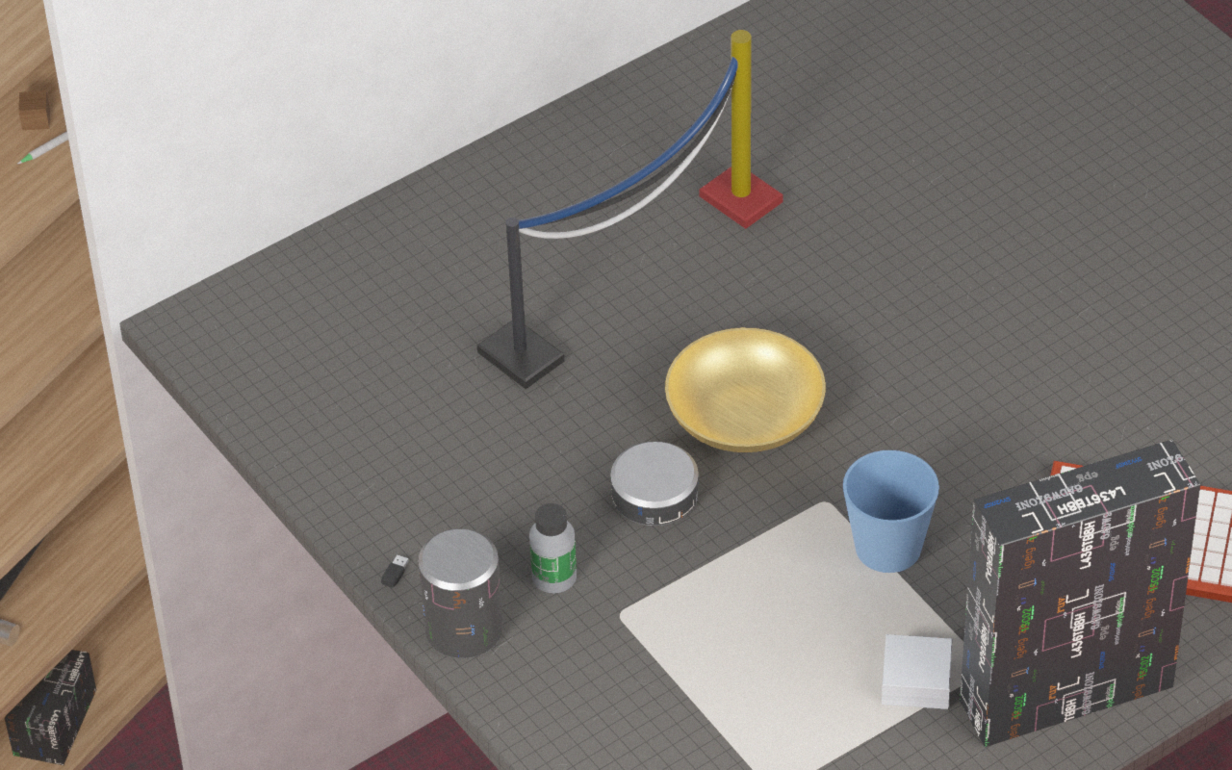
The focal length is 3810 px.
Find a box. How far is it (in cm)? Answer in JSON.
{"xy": [1077, 591], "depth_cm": 337.6}
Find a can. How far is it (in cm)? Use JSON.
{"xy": [461, 593], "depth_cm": 350.9}
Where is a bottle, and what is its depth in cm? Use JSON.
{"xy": [552, 550], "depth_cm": 359.0}
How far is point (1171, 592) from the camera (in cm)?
343.0
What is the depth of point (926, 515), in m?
3.582
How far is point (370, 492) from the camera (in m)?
3.728
